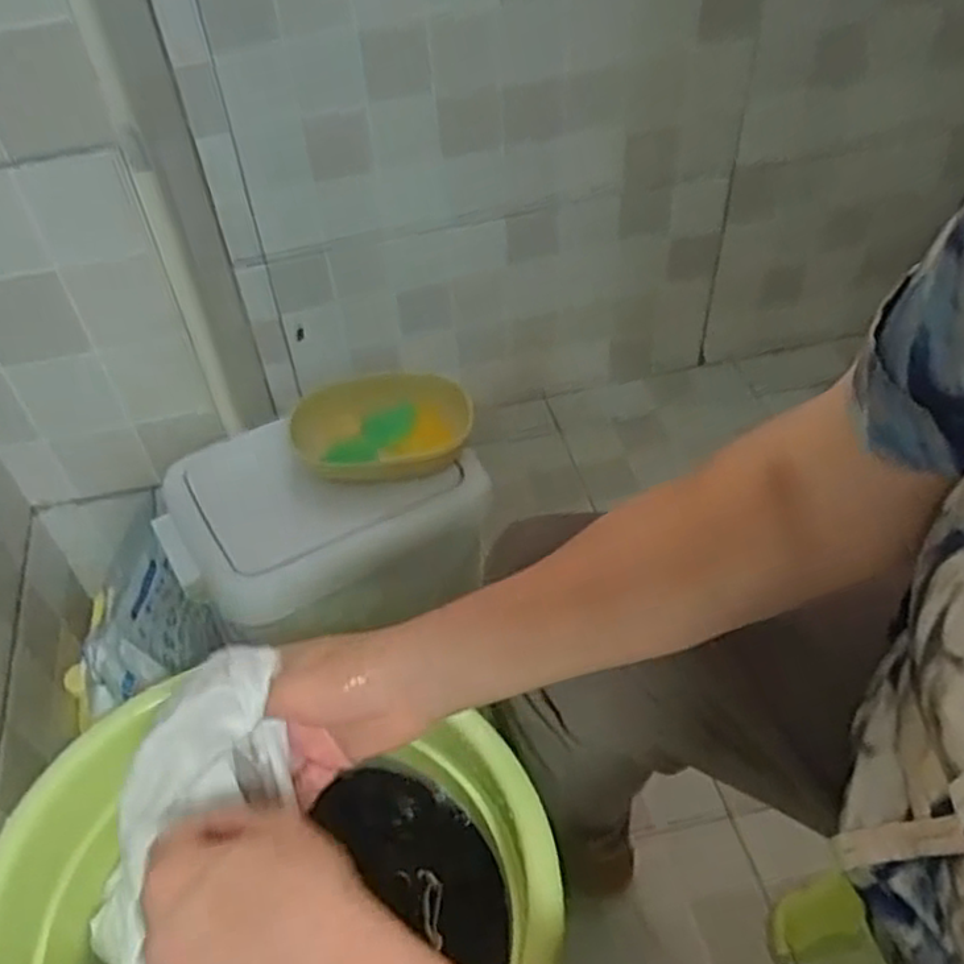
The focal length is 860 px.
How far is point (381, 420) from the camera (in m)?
0.699
